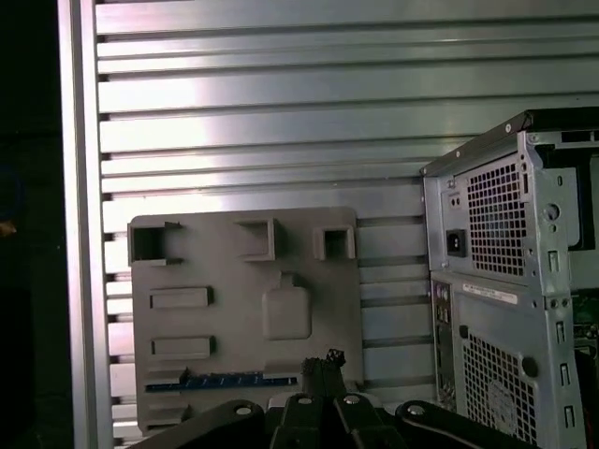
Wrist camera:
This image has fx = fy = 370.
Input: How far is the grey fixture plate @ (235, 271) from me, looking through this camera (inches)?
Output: 14.0 inches
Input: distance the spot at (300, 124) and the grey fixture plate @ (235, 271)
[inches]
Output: 6.2 inches
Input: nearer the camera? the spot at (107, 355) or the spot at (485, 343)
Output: the spot at (485, 343)
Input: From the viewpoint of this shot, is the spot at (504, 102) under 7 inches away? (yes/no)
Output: no
